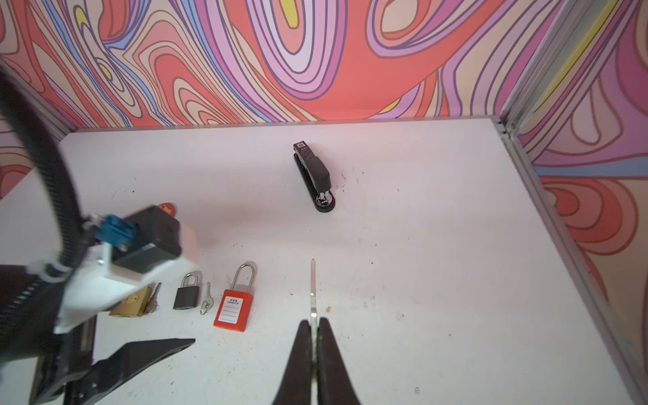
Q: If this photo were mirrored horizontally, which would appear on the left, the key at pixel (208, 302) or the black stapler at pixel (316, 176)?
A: the black stapler
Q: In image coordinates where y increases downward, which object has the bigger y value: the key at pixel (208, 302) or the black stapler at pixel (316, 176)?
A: the key
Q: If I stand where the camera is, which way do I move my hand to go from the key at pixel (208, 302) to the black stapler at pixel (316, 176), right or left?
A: right
